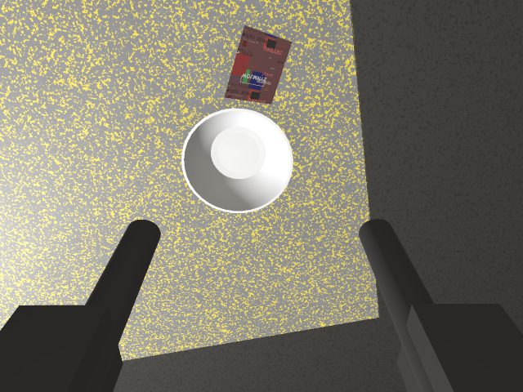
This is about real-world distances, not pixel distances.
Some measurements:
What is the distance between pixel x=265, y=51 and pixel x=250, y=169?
0.141 meters
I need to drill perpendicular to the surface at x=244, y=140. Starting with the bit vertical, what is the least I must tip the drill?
0°
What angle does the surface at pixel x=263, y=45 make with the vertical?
50°
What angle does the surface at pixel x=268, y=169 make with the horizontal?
41°
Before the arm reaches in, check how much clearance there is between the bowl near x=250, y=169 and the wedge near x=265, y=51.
0.010 meters
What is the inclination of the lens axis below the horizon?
65°
